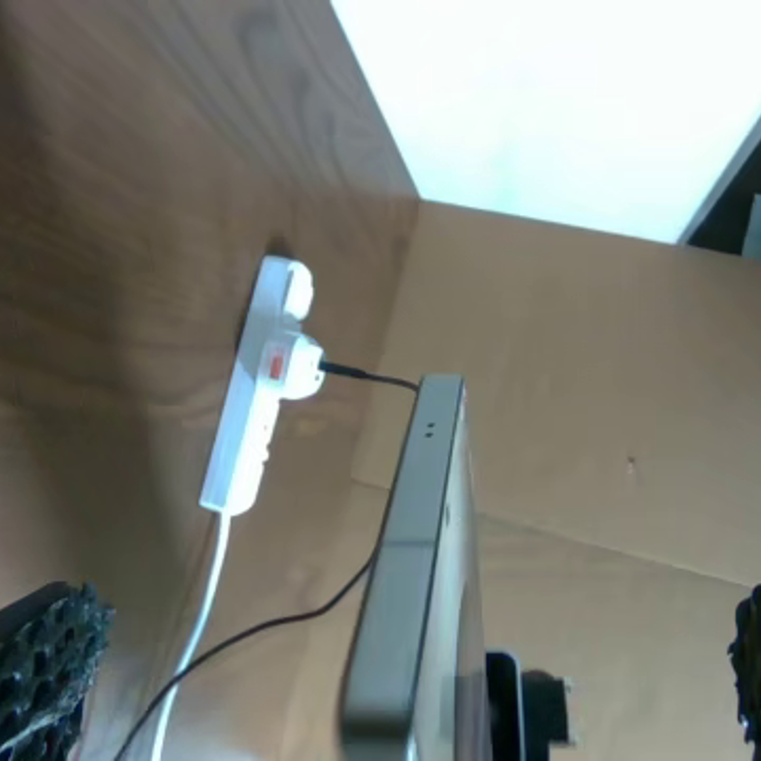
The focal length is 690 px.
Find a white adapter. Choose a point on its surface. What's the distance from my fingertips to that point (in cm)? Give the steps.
Where the fingertips would meet: at (417, 624), depth ≈ 9.5 cm
White adapter: at (280, 356), depth ≈ 51.4 cm
Ahead = object depth - fingertip depth = 51.4 - 9.5 = 41.9 cm
Right of the fingertips ≈ -10.7 cm
Down from the fingertips ≈ -5.2 cm
Distance = √(ahead² + right² + down²) = √(41.9² + (-10.7)² + (-5.2)²) = 43.6 cm
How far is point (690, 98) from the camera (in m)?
0.571
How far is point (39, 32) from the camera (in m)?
0.287
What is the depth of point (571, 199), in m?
0.845
